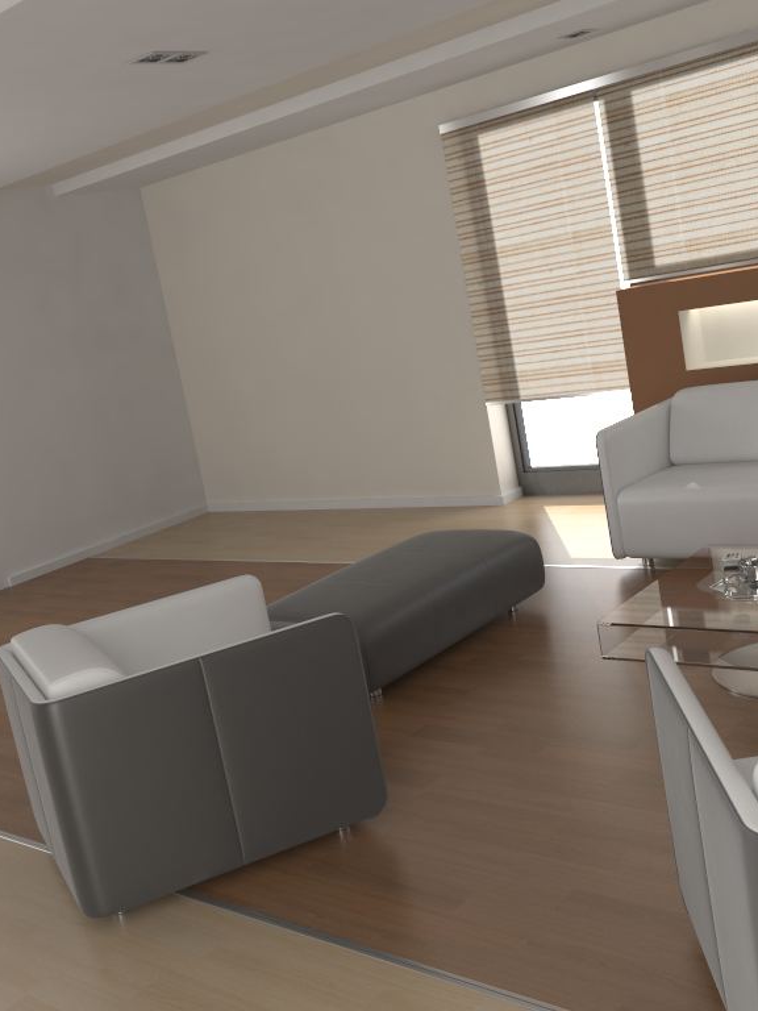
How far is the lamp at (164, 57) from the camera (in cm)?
448.5
